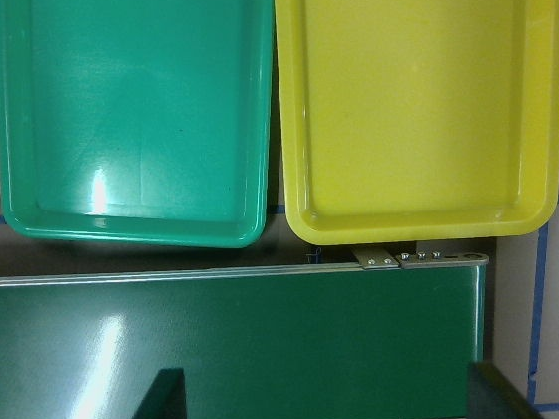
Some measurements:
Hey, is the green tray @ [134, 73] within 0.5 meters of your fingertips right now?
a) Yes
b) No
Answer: a)
